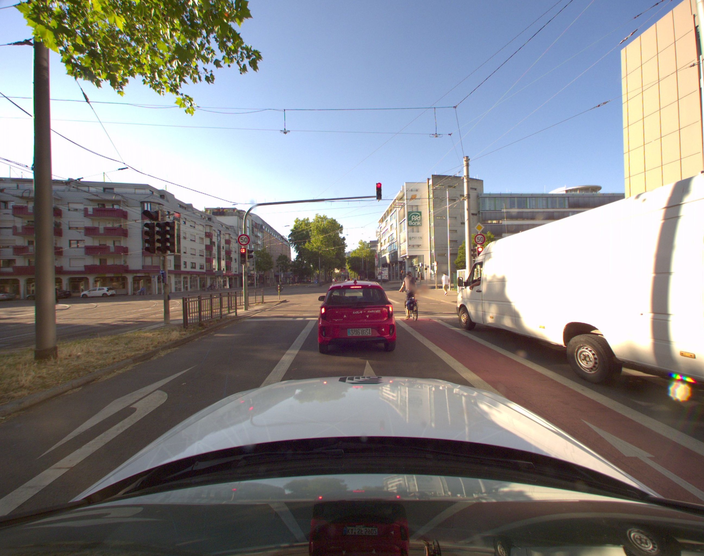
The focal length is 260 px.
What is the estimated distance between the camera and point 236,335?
7272 millimetres

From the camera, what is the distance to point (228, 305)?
1032 cm

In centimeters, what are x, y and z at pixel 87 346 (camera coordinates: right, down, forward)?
(-562, 144, 549)

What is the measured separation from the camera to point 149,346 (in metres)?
5.68

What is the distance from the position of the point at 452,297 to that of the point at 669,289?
15.8 meters

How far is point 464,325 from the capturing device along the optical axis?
789 cm

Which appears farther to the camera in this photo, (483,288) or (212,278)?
(212,278)

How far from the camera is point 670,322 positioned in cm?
286

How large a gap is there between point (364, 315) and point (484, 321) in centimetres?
357

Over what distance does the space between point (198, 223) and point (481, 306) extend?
61.9 metres

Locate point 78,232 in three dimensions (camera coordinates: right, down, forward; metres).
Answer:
(-41.81, -6.49, 39.55)

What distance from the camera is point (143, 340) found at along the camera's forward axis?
601 centimetres

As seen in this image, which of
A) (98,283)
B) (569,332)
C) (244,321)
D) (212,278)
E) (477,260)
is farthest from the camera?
(212,278)

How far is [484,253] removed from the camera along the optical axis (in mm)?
6957

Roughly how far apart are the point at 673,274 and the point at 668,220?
616mm

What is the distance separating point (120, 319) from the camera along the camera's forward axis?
12105mm

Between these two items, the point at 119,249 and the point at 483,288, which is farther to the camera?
the point at 119,249

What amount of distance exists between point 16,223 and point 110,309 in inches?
1588

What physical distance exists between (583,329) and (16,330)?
17.5 m

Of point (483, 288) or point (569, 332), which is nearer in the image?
point (569, 332)

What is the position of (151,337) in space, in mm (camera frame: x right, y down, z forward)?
(-4955, 1463, 6363)

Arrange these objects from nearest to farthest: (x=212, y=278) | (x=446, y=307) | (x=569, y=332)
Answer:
(x=569, y=332) → (x=446, y=307) → (x=212, y=278)

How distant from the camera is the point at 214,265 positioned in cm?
6248
